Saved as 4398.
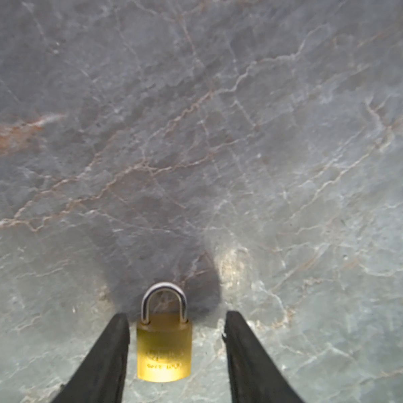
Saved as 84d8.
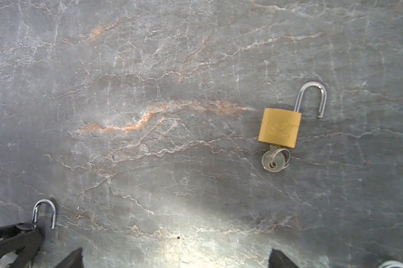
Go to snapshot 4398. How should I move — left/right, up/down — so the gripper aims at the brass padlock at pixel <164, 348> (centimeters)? 0.3 cm to the left / 1.0 cm down.
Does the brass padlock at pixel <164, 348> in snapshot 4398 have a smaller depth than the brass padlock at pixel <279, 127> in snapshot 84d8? Yes.
